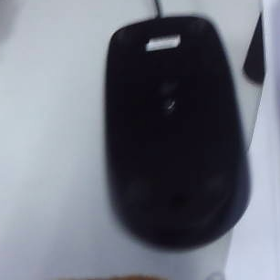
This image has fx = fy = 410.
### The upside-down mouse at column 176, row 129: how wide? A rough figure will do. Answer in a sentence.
A gripper closing on the upside-down mouse at column 176, row 129 needs an opening of about 2 inches.

